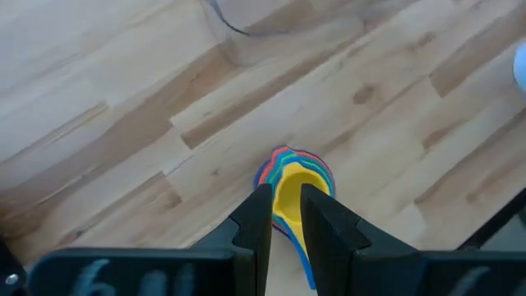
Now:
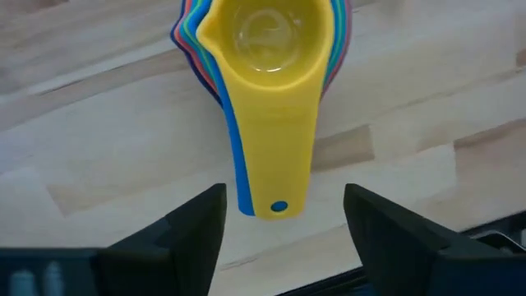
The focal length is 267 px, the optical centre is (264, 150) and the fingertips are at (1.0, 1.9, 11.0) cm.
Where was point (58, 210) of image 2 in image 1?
out of view
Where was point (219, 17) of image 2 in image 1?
[280, 200]
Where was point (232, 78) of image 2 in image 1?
[291, 224]
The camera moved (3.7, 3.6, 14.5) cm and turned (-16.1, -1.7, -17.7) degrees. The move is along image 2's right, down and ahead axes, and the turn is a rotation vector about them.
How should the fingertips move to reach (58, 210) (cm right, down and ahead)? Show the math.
Same point in image 1: out of view, so can't triangulate
Depth by eye ~ 20.3 cm
Right of the camera ~ -15.9 cm
Down from the camera ~ 4.7 cm
Offset = (right, down, depth) - fingertips = (-15.9, 4.7, 20.3) - (1.0, 1.9, 11.0) = (-16.9, 2.8, 9.3) cm
Between the fingers? no
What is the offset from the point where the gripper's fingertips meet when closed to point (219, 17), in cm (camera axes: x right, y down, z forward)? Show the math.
Same point in image 1: (280, 200)
Lens distortion: small
Corrected for the turn = (280, 200) rotated by (16.1, 1.7, 17.7) degrees = (283, 129)
Shift in y = 129 - 17 = 112 px
Pixels from centre = 129 - 150 = -21 px
Depth = (focal length * move down - pixels from centre * move ahead) / shift = (267 * 3.6 - (-21) * 14.5) / 112 = (961.2 - (-304.5)) / 112 = 1265.7 / 112 = 11.3 cm
Right of the camera = (x - centre x) * depth / focal length = (219 - 264) * 11.3 / 267 = -1.9 cm
Down from the camera = (y - centre y) * depth / focal length = (17 - 150) * 11.3 / 267 = -5.6 cm
Offset = (right, down, depth) - fingertips = (-1.9, -5.6, 11.3) - (1.0, 1.9, 11.0) = (-2.9, -7.5, 0.3) cm
Between the fingers? no
